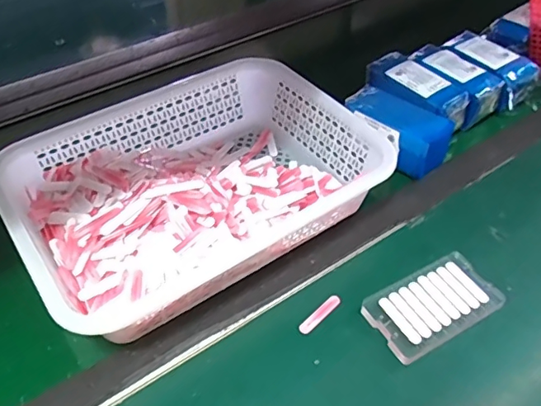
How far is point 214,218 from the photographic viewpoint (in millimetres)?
503

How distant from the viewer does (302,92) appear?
0.625m

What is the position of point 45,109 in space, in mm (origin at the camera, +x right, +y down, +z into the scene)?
(-316, -132, 737)

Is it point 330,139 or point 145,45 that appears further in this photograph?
point 145,45

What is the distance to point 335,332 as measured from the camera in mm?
478

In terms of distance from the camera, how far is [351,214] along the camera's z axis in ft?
1.886

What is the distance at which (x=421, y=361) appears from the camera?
451 mm

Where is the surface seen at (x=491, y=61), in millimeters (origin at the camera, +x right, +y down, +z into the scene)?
(303, -194, 712)

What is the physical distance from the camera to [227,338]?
1.541 ft

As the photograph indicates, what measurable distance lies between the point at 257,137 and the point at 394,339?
0.328 meters

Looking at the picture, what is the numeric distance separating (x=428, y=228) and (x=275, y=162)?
19.9 cm

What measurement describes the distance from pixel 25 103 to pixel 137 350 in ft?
1.424

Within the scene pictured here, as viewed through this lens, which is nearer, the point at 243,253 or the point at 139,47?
the point at 243,253

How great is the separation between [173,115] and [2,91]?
29.0cm

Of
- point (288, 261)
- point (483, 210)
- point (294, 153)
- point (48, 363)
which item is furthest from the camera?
point (294, 153)

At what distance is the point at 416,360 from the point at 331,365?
0.075m

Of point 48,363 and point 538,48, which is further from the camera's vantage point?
point 538,48

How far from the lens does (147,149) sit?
0.626 metres

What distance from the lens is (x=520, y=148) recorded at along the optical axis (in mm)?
653

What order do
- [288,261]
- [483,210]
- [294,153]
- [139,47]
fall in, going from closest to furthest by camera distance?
[288,261], [483,210], [294,153], [139,47]

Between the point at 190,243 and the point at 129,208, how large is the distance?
75 mm

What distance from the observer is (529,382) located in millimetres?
446

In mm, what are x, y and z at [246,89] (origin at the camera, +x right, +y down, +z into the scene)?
(-31, -145, 668)
